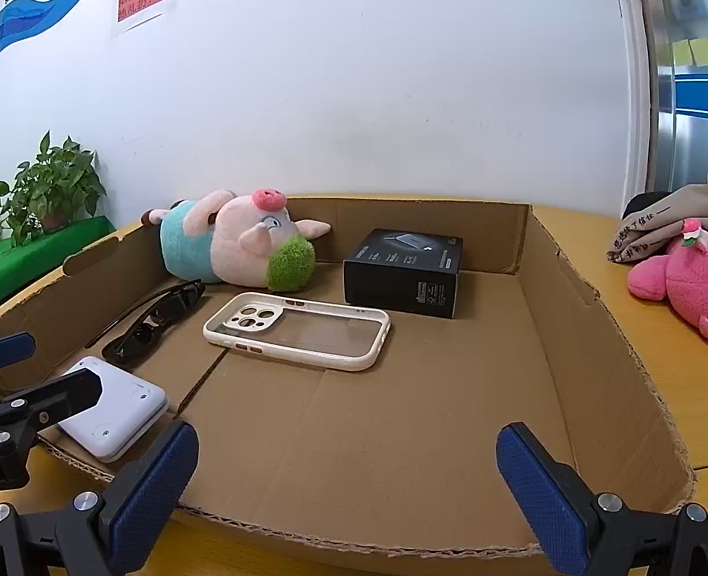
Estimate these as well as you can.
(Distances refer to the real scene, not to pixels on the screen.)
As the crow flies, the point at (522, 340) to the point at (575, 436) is 4 in.
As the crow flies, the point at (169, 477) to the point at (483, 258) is 15 in.
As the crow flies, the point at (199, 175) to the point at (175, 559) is 41 in.
